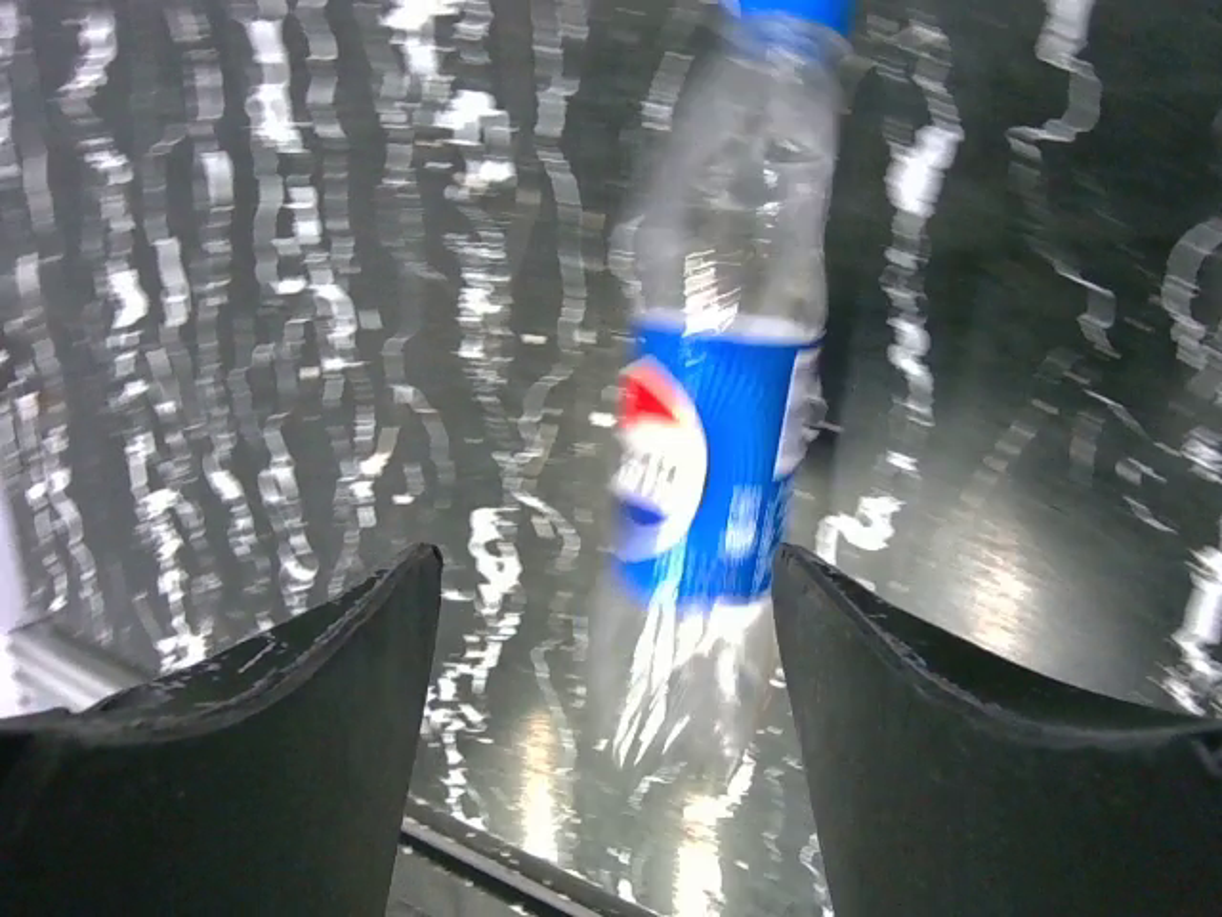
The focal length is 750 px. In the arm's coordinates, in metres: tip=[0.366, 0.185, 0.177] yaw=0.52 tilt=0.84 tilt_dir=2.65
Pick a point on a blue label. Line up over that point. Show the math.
Blue label: at (715, 405)
Spot straight below the gripper: (760, 483)
Offset right in the image ~ -0.012 m
Offset up in the image ~ 0.024 m
Image right, in the arm's axes = (cos(yaw), sin(yaw)) = (cos(0.52), sin(0.52)) = (0.868, 0.497)
Image up, in the arm's axes = (-sin(yaw), cos(yaw)) = (-0.497, 0.868)
Move = offset right * image right + offset up * image up = -0.012 * (0.868, 0.497) + 0.024 * (-0.497, 0.868) = (-0.022, 0.015) m
Goal = tip + move = (0.366, 0.185) + (-0.022, 0.015) = (0.344, 0.200) m
Distance to move = sqrt((-0.022)**2 + 0.015**2) = 0.027 m
Lined up before moving (within 0.02 m)? 0.027 >= 0.02, so no
